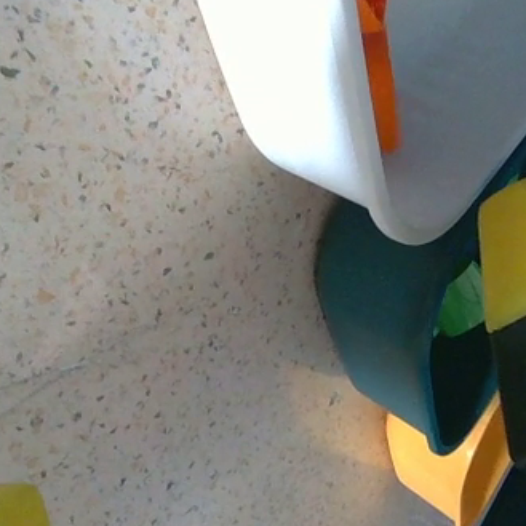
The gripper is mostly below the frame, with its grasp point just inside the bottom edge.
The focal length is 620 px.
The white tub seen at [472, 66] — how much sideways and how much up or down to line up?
Right: 2.0 inches, up: 1.4 inches.
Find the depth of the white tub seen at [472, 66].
About 10.5 inches.
